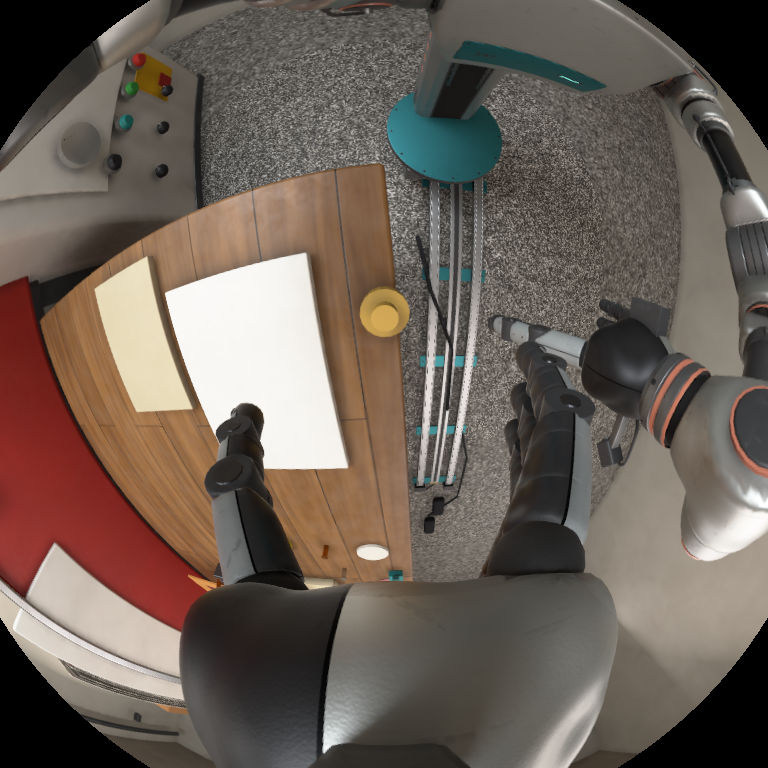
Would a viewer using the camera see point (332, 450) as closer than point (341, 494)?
Yes

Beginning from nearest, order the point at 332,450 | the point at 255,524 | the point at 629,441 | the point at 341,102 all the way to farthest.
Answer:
the point at 255,524 → the point at 332,450 → the point at 341,102 → the point at 629,441

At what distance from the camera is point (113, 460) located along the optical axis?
599mm

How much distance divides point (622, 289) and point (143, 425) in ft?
7.445

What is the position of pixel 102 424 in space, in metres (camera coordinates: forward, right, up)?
(0.522, -0.900, -0.130)

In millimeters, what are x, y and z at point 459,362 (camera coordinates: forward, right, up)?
(1345, 386, 110)

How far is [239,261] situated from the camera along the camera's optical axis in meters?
0.353

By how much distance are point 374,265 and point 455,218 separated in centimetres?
90.5

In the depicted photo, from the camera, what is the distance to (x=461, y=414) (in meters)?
1.461

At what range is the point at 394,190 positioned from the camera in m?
0.971

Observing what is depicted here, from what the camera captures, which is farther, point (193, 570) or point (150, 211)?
point (193, 570)

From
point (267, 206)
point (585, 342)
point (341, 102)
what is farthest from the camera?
point (341, 102)

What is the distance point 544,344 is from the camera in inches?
7.64

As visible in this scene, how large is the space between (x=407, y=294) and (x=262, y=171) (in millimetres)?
934

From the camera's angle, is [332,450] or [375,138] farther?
[375,138]

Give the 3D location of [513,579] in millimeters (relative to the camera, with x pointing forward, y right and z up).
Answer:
(29, 19, -29)

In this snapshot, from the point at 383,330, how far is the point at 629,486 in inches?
113.64

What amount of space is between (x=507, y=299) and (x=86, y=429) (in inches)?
74.87

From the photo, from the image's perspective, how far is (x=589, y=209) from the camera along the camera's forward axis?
0.928 metres

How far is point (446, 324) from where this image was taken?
1.249 meters

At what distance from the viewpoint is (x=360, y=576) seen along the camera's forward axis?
32.89 inches

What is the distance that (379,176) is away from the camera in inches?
11.87

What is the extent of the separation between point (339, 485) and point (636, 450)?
2660 millimetres
